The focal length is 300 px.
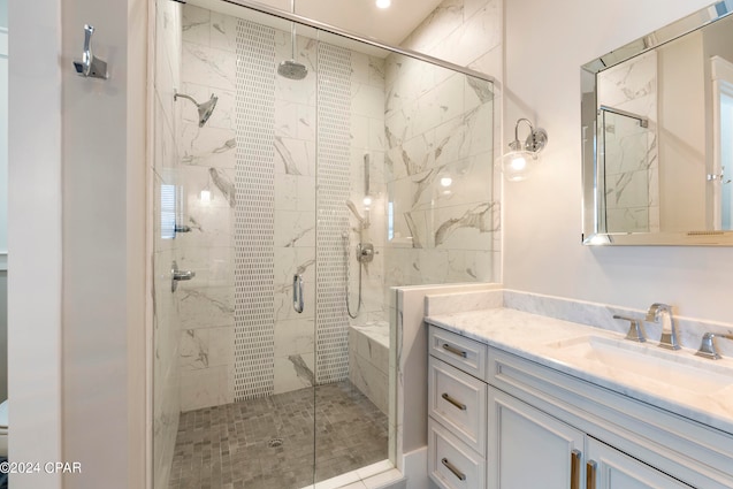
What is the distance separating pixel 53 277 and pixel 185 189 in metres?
1.16

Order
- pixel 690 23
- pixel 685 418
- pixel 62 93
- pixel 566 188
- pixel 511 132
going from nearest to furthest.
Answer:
pixel 685 418 → pixel 62 93 → pixel 690 23 → pixel 566 188 → pixel 511 132

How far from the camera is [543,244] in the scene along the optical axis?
1.66m

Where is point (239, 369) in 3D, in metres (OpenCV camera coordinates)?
(-0.88, 0.87, 2.06)

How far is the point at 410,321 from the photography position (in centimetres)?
160

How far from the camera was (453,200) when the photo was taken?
2.11 meters

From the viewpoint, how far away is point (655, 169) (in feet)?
4.08

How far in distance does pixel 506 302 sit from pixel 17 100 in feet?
7.34

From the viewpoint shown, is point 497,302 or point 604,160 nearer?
point 604,160

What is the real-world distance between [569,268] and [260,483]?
6.37ft

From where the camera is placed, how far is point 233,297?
2047 mm

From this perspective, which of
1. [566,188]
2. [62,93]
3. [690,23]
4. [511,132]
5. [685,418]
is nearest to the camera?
[685,418]

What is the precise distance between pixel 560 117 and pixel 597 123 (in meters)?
0.19

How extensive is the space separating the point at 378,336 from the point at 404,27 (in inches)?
98.5

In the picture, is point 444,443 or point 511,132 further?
point 511,132

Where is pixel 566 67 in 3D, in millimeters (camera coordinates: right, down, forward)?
(1035, -916, 1543)

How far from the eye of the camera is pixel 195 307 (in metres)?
1.99

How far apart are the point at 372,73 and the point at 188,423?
2714mm

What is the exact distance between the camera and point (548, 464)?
104 cm

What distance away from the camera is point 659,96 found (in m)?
1.22

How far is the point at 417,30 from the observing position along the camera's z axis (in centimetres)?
252

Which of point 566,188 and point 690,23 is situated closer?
point 690,23

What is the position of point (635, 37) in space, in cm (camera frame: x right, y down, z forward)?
(117, -90, 129)
